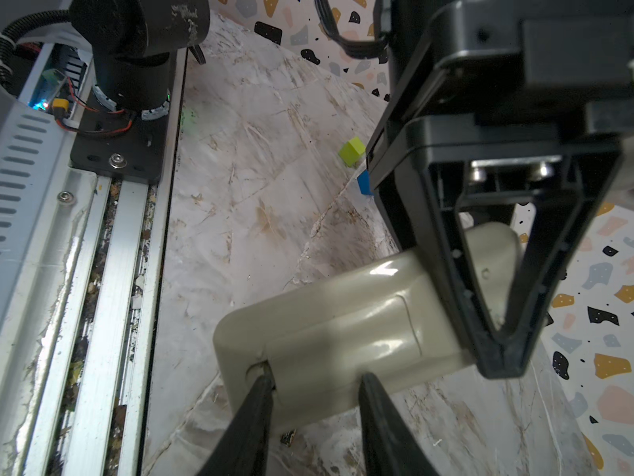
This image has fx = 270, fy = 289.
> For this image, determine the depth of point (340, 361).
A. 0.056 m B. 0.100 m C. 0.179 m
B
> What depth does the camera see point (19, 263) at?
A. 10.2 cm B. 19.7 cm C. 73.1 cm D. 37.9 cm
B
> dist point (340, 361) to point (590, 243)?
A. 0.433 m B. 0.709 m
B
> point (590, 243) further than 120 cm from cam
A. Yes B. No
B
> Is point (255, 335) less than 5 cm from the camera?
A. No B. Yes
A
